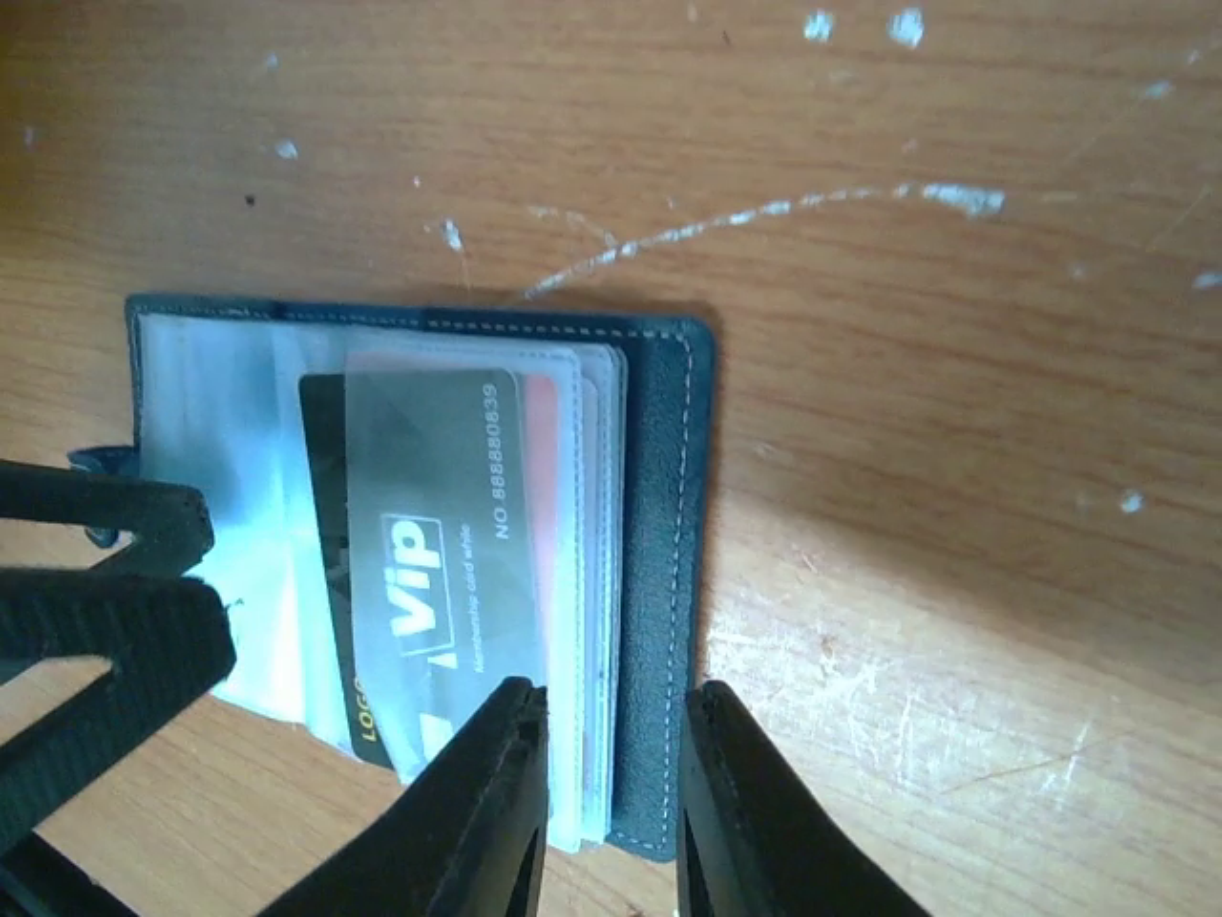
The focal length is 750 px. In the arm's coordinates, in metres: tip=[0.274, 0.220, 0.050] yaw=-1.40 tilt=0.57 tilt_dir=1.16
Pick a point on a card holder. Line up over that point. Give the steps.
Card holder: pixel (669, 352)
Spot straight below the gripper: (733, 602)
Error right in the image ≈ -0.011 m
Error up in the image ≈ 0.043 m
Image right, in the arm's axes = (cos(yaw), sin(yaw)) = (cos(-1.40), sin(-1.40)) = (0.170, -0.985)
Image up, in the arm's axes = (-sin(yaw), cos(yaw)) = (0.985, 0.170)
Move = error right × image right + error up × image up = -0.011 × (0.170, -0.985) + 0.043 × (0.985, 0.170) = (0.040, 0.018) m
New position = tip + move = (0.274, 0.220) + (0.040, 0.018) = (0.314, 0.238) m
Length of the move = √(0.040² + 0.018²) = 0.044 m
Already lined up (within 0.02 m)? 0.044 ≥ 0.02, so no
